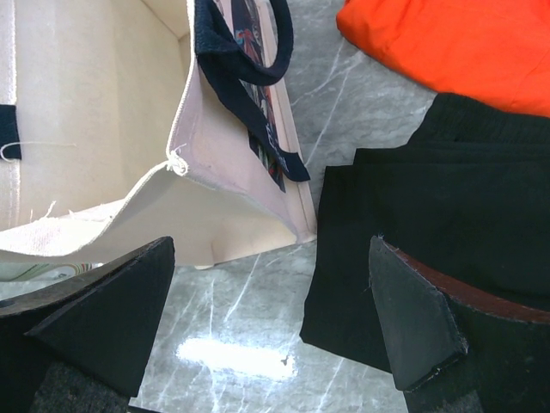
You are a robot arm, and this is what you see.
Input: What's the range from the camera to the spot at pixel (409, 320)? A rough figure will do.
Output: approximately 10 cm
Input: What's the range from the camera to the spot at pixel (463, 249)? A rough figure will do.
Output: approximately 31 cm
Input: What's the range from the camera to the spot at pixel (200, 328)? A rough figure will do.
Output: approximately 38 cm
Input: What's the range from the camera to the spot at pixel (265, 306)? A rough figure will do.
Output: approximately 37 cm
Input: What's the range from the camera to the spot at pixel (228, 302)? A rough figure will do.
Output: approximately 38 cm
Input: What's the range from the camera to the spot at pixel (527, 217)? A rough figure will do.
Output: approximately 30 cm
